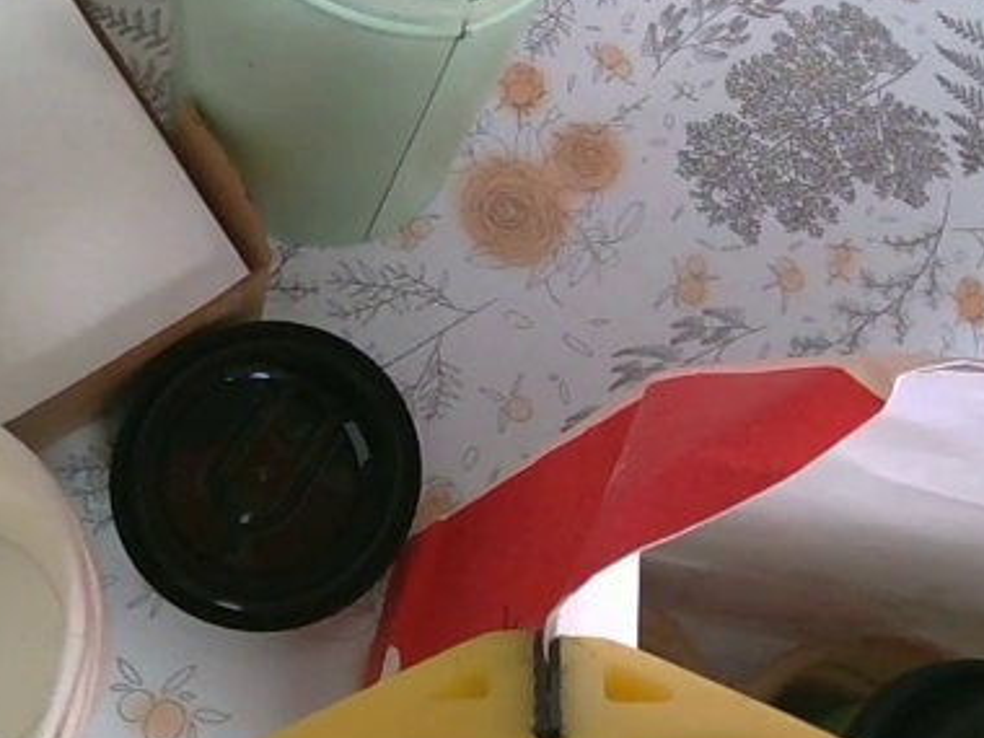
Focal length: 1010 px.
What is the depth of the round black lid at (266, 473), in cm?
29.3
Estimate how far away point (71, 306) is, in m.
0.287
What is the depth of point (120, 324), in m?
0.288
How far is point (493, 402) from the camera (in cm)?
36.3
